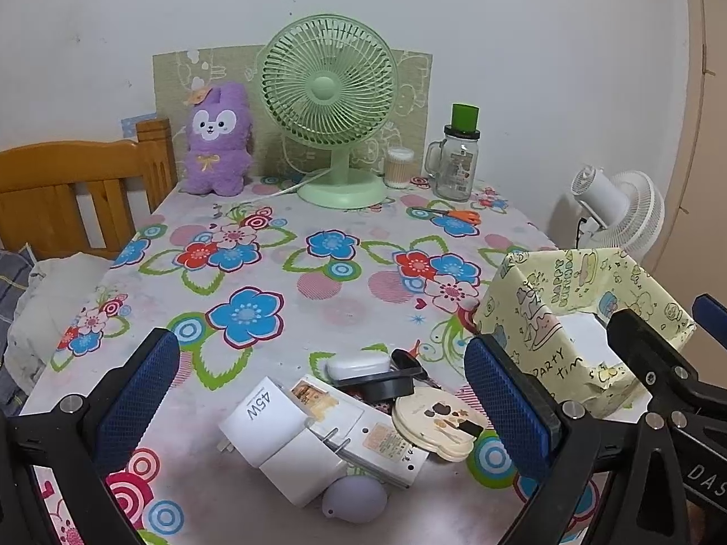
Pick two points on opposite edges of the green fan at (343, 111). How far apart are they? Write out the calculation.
Physical span: about 19.2 cm
Edges: (267, 111), (390, 111)
Apparent span = 390 - 267 = 123 px
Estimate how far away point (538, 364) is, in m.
0.212
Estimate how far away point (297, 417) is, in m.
0.209
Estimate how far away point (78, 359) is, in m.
0.275
